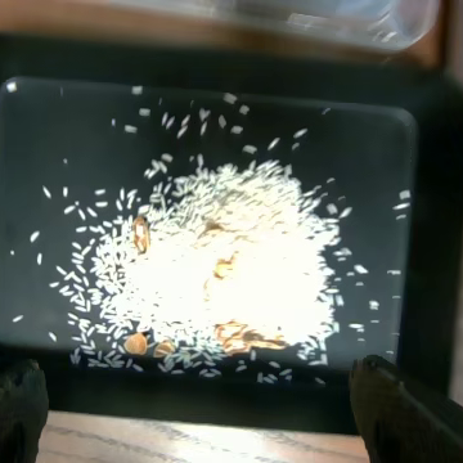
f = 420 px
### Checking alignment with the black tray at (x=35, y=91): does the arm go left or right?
left

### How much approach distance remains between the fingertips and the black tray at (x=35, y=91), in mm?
184 mm

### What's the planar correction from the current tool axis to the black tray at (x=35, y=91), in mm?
left 93 mm / up 39 mm

